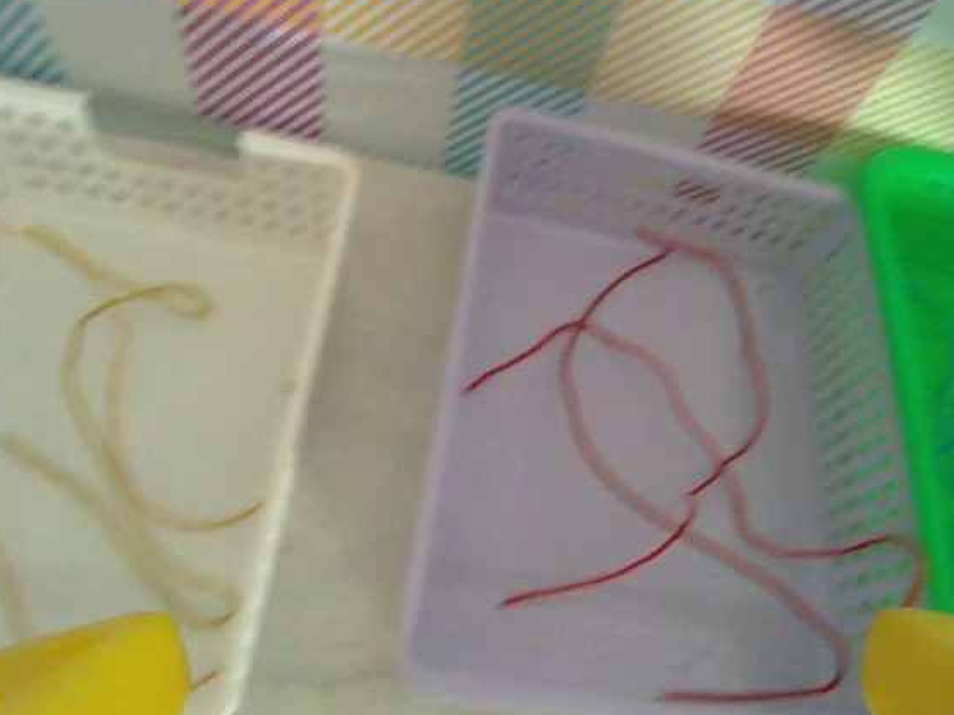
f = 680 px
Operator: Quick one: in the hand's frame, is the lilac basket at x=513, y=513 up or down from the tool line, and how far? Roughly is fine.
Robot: Down 16cm.
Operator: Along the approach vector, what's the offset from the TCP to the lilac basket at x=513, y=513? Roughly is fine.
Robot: 24cm.
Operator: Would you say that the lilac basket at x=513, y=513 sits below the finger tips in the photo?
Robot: No.
